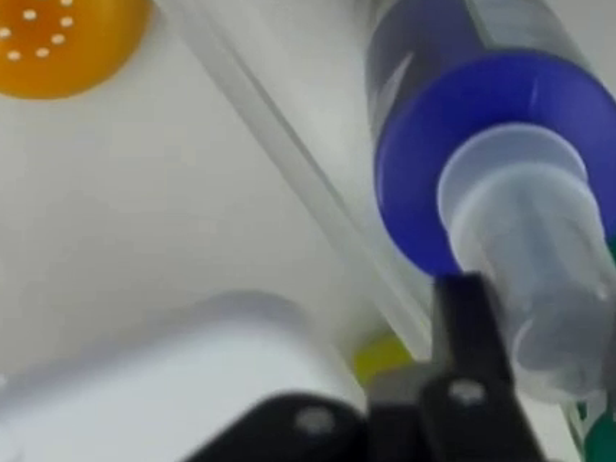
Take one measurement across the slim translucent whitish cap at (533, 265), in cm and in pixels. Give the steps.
Actual size ≈ 2.0 cm
Endpoints: (490, 280), (606, 241)
Size in the image = √((606 - 490)² + (280 - 241)²) = 122 px
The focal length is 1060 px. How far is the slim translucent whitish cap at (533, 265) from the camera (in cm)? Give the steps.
Depth = focal length × actual size / size in the image = 1060 × 2.0 / 122 = 17.4 cm
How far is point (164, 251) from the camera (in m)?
0.359
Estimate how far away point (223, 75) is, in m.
0.218
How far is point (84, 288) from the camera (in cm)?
36.4
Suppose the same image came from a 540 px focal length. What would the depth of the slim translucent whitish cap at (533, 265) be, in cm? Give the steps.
Depth = focal length × actual size / size in the image = 540 × 2.0 / 122 = 8.9 cm
